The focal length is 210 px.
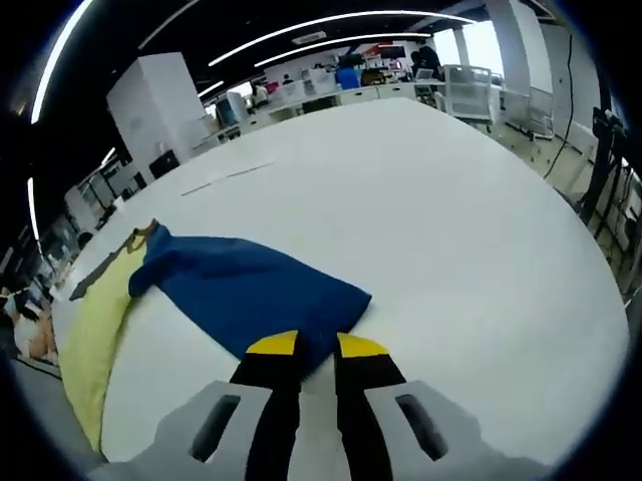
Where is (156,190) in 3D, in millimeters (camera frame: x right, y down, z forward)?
(-729, -232, 748)

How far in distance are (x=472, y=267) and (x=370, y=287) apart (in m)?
0.078

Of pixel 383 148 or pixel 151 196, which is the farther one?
pixel 151 196

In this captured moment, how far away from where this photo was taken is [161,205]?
505mm

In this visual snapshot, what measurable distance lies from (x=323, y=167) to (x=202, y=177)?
0.419 meters

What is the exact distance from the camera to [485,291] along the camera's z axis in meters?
0.105

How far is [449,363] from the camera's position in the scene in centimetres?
8.5

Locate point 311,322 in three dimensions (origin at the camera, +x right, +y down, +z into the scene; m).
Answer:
(-0.003, 0.051, 0.129)

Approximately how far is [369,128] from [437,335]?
44.5 centimetres

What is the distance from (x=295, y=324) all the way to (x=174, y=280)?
17.1 cm

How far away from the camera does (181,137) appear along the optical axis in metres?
2.276

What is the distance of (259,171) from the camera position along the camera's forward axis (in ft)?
1.278

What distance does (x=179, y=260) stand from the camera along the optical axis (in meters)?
0.215

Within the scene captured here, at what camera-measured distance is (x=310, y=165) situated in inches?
13.04

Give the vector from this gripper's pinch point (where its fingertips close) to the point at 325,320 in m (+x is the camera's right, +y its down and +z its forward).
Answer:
(-0.006, -0.006, 0.000)

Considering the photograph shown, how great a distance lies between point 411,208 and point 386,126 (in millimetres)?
319

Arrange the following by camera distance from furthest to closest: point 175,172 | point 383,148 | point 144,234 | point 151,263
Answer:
point 175,172 > point 144,234 > point 383,148 > point 151,263

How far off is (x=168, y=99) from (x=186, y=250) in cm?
325.9

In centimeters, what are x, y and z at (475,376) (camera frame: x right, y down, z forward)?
(8.6, 7.3, 7.2)

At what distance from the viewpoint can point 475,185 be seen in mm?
182

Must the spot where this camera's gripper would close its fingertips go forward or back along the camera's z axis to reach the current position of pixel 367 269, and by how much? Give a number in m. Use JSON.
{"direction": "forward", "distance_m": 0.024}

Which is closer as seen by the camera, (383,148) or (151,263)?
(151,263)

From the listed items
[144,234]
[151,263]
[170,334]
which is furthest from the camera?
[144,234]

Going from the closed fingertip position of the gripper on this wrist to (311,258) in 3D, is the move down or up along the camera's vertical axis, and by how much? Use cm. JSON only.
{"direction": "up", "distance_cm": 4.2}

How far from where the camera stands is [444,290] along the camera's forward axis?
0.118 meters

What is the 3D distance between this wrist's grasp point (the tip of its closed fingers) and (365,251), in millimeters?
67
